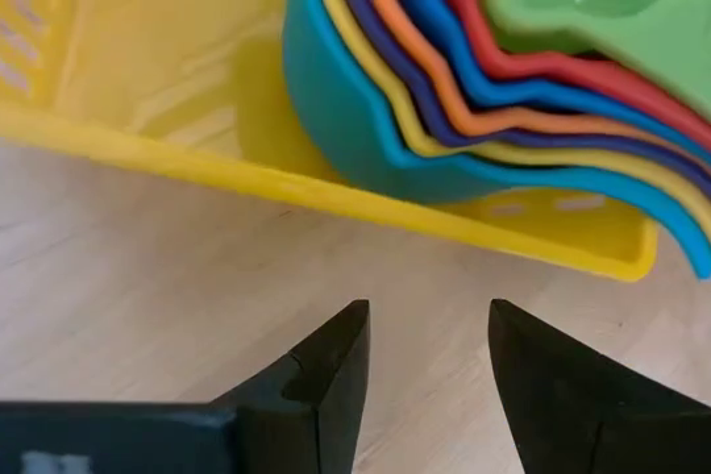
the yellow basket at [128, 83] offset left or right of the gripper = Left 3 in.
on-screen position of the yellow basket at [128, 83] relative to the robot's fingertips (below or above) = Above.
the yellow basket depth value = 4 in.
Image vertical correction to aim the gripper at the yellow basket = Up.
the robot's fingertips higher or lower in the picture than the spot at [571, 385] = Higher.
